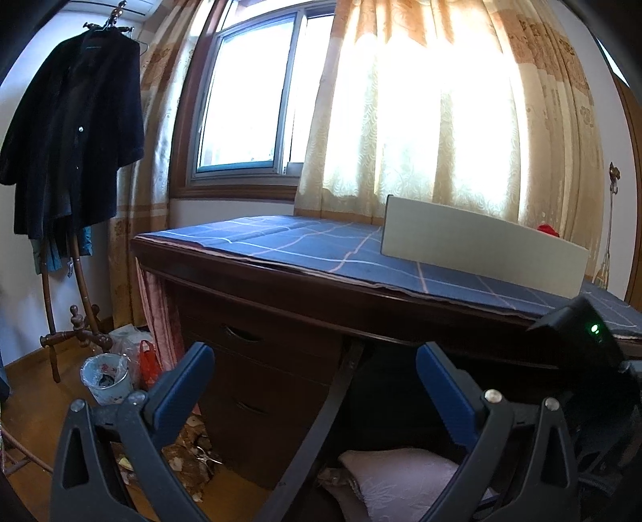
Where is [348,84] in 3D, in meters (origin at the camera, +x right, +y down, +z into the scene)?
(0.113, -0.626, 0.623)

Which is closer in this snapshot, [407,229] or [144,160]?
[407,229]

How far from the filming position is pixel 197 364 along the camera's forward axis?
3.46 inches

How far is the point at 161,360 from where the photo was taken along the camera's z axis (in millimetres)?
483

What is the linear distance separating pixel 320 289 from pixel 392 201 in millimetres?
177

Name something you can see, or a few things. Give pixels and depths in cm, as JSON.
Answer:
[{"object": "counter", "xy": [321, 297], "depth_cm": 22.4}]

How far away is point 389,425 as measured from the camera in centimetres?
16.9

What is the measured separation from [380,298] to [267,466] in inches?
20.07

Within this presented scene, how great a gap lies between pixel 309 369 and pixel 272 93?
1.096m

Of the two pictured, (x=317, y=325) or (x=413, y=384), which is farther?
(x=317, y=325)

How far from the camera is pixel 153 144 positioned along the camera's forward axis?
0.918 meters

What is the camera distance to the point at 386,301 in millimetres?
201

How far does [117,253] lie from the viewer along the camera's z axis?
97.5 cm

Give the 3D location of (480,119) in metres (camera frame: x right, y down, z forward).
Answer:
(0.501, -0.468, 0.499)

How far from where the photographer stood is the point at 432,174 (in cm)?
62.9

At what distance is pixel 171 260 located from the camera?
0.295 metres

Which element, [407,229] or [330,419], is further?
[407,229]

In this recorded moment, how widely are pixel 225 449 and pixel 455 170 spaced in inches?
39.80
